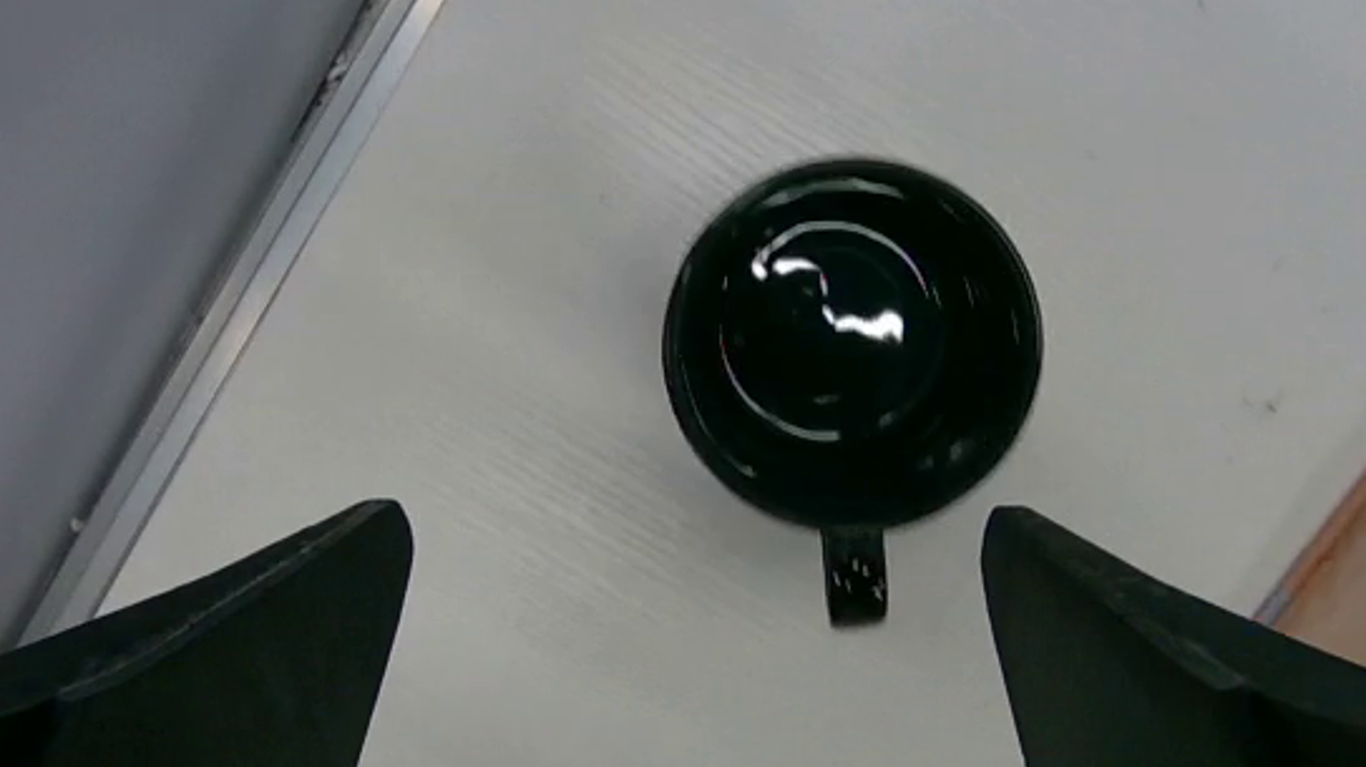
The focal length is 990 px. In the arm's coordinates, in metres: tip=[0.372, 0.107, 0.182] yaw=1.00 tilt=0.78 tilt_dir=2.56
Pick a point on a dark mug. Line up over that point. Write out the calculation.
Dark mug: at (851, 325)
Going straight down, the gripper lands at: (706, 442)
Error right in the image ≈ 0.043 m
Error up in the image ≈ 0.027 m
Image right, in the arm's axes = (cos(yaw), sin(yaw)) = (cos(1.00), sin(1.00)) = (0.540, 0.841)
Image up, in the arm's axes = (-sin(yaw), cos(yaw)) = (-0.841, 0.540)
Move = error right * image right + error up * image up = 0.043 * (0.540, 0.841) + 0.027 * (-0.841, 0.540) = (0.001, 0.051) m
Target = tip + move = (0.372, 0.107) + (0.001, 0.051) = (0.373, 0.158) m
Distance to move = sqrt(0.001^2 + 0.051^2) = 0.051 m
Lined up to begin with (within 0.02 m)? 0.051 >= 0.02, so no
